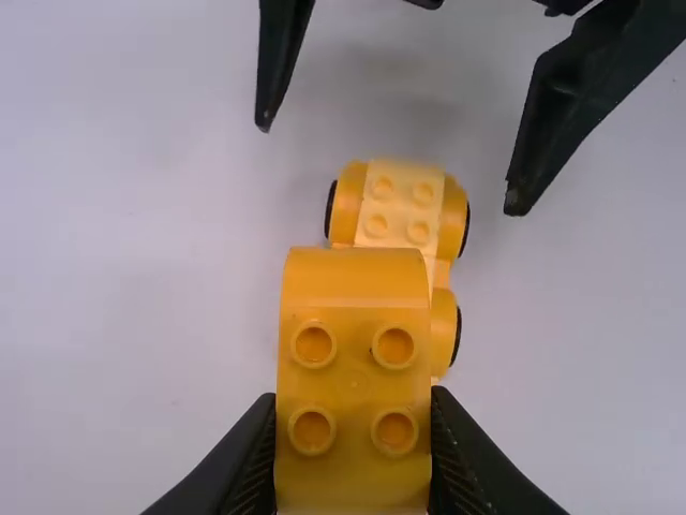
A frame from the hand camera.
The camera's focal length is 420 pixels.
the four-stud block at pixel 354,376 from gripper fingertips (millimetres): 17
